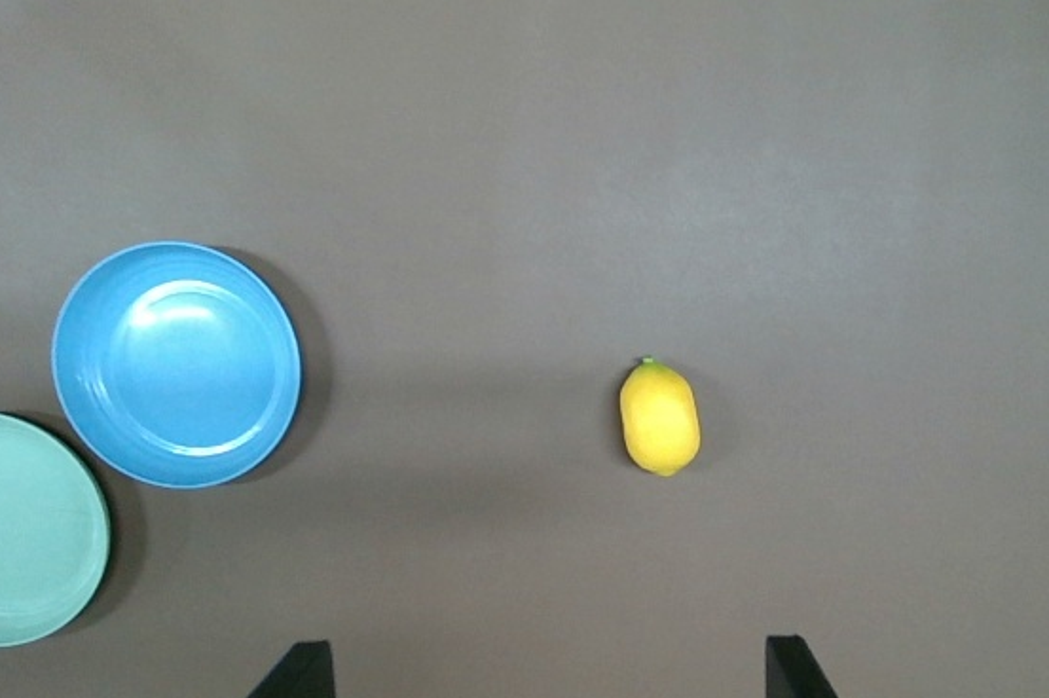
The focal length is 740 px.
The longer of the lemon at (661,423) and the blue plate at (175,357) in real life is the blue plate.
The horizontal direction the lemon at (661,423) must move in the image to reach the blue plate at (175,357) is left.
